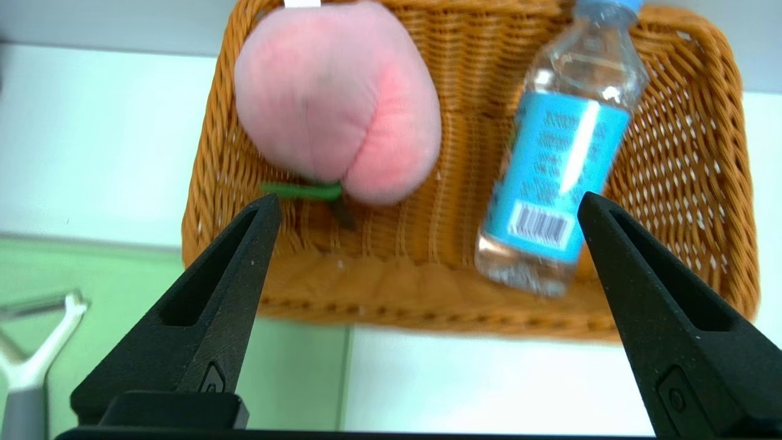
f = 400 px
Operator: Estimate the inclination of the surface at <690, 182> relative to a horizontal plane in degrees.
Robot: 76
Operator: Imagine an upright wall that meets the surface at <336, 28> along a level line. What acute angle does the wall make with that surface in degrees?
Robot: 79
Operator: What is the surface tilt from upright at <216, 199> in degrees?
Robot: 16
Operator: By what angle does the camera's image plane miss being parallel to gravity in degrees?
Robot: 76
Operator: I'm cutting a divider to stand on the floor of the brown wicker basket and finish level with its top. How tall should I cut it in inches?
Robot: 3
